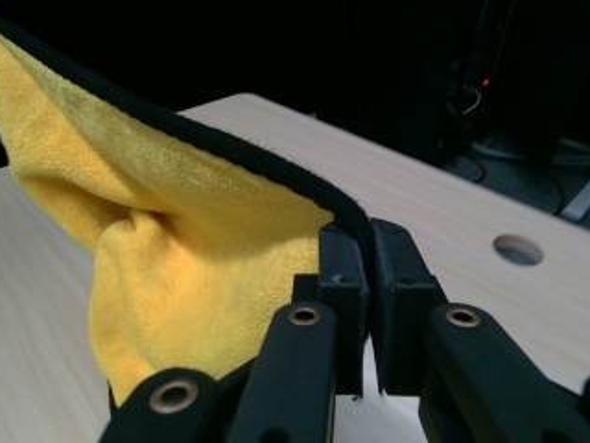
point <45, 155> camera depth - 19 cm
distance from camera to point <264, 198> - 13 cm
depth reading for point <430, 89> - 152 cm
point <570, 109> z distance from camera - 140 cm
distance from camera to point <423, 43> - 143 cm
distance camera to point <146, 174> - 16 cm
lens-to-point <386, 185> distance - 50 cm
